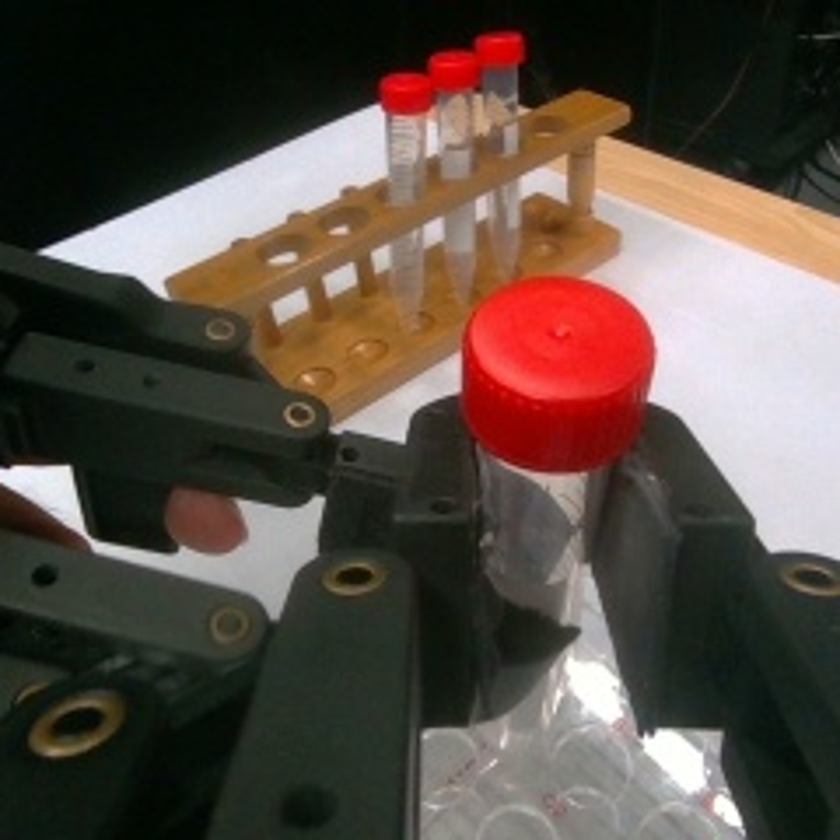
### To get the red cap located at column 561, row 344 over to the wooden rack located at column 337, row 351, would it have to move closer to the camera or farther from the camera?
farther

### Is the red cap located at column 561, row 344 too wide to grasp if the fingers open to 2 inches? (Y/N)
N

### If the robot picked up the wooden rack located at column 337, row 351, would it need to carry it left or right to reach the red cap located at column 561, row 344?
right

